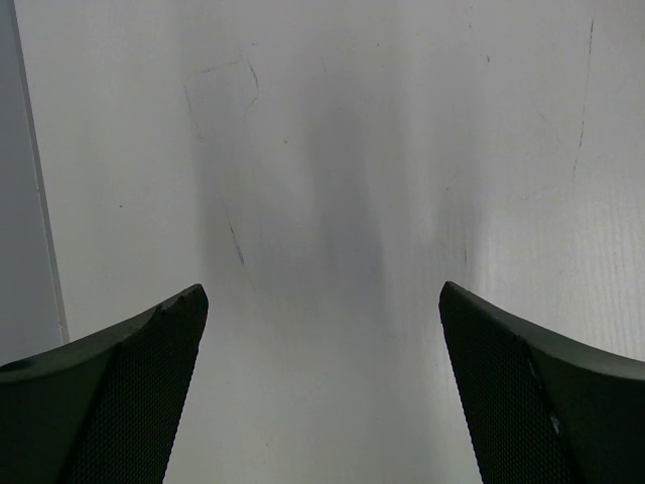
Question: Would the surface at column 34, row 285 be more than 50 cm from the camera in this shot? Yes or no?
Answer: no

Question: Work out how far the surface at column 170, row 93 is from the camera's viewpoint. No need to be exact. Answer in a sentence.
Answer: The range from the camera to the surface at column 170, row 93 is 22 cm.

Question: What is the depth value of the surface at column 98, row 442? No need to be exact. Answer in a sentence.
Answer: The range from the camera to the surface at column 98, row 442 is 8 cm.

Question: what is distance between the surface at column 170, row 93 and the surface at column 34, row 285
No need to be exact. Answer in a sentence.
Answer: The straight-line distance between the surface at column 170, row 93 and the surface at column 34, row 285 is 17 cm.

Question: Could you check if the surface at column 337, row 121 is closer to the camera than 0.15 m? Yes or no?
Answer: no

